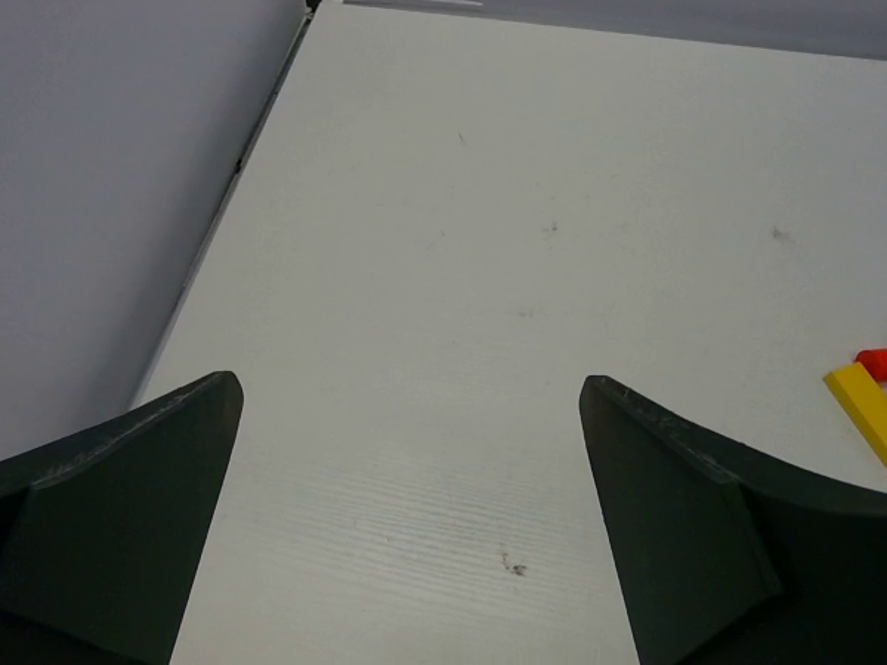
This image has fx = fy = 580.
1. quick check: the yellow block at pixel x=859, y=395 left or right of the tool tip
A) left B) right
B
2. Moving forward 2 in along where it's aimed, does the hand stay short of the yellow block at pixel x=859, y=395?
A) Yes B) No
A
